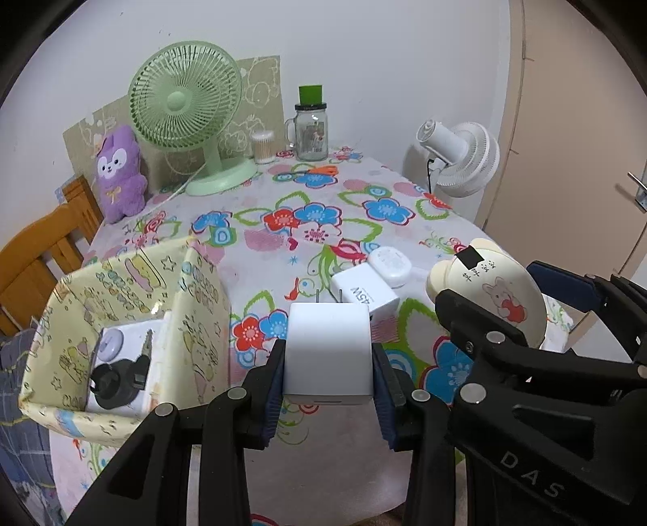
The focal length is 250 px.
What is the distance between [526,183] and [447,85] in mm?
599

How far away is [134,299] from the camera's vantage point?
19.7 centimetres

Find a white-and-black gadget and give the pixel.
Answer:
(117, 374)

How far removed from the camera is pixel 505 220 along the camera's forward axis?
1.028m

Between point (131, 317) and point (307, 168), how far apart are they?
446 mm

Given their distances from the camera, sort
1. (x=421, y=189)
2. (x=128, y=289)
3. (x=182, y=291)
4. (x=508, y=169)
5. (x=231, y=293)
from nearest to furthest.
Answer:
(x=182, y=291) < (x=128, y=289) < (x=231, y=293) < (x=421, y=189) < (x=508, y=169)

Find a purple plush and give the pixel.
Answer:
(119,174)

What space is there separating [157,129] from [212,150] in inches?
5.87

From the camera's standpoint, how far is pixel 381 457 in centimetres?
15.2

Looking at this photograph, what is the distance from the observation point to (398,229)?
34.0 centimetres

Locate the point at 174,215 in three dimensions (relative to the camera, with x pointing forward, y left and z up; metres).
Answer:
(0.401, 0.290, 0.128)

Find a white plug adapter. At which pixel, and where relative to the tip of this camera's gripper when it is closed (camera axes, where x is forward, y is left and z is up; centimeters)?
[328,356], offset (-3.0, -0.1, 0.4)

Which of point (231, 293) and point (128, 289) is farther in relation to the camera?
point (231, 293)

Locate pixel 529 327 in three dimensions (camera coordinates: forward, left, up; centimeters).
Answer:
(10.2, -11.2, -2.5)

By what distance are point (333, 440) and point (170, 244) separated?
205 millimetres

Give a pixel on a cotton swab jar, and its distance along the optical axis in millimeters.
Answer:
[263,147], 516 millimeters

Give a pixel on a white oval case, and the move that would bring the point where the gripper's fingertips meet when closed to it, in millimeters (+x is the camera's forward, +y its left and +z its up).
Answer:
[390,265], offset (132, -70, 53)

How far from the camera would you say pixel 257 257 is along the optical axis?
0.999 ft

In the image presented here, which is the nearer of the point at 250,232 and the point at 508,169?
the point at 250,232

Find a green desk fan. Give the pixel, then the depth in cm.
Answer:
[186,109], 28.4 cm

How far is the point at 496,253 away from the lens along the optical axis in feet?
0.431

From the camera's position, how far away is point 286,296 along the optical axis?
262mm

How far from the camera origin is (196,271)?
167 millimetres
